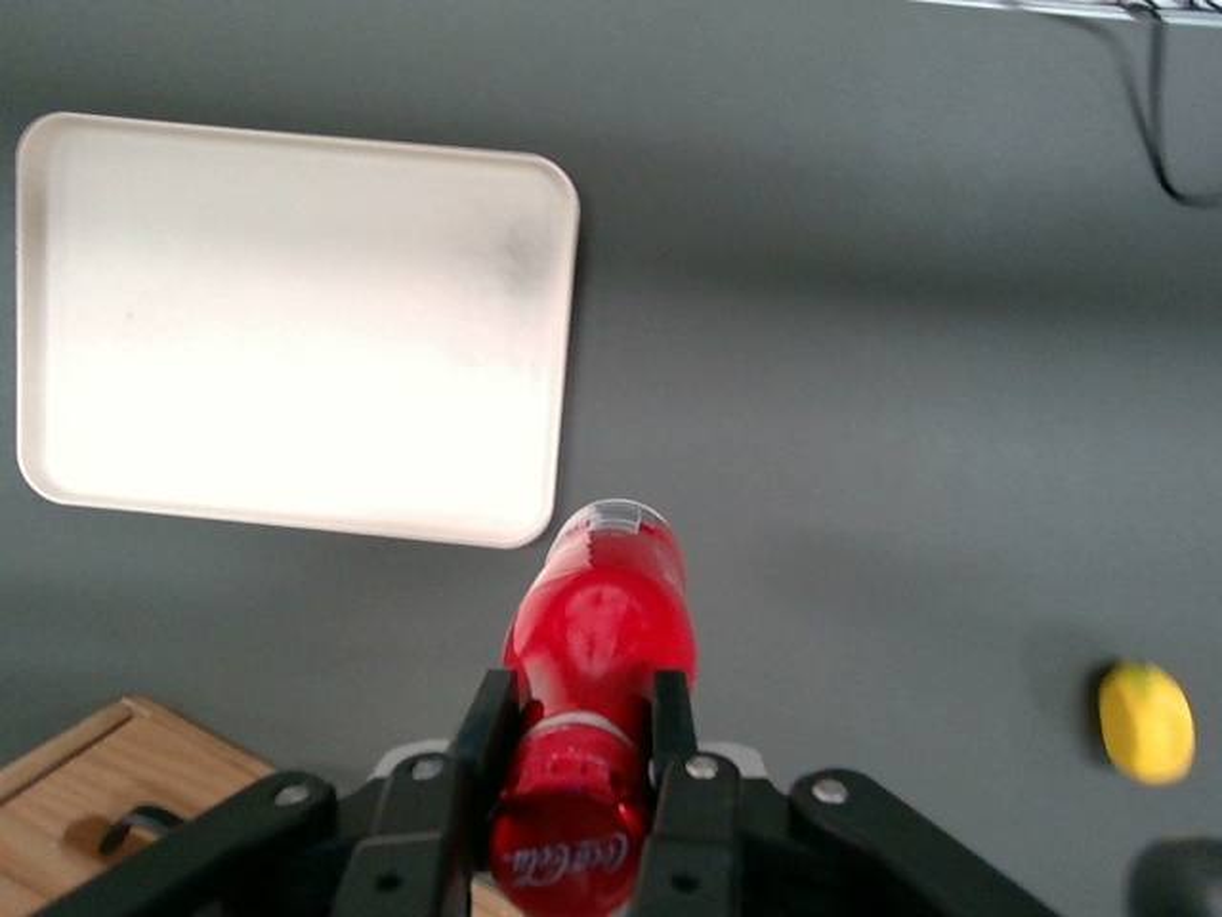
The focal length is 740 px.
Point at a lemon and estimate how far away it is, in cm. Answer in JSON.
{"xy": [1146, 723], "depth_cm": 50.3}
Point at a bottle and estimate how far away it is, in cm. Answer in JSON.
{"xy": [592, 650], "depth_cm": 15.6}
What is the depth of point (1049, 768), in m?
0.547
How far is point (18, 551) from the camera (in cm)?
52.5
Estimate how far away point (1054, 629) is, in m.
0.536
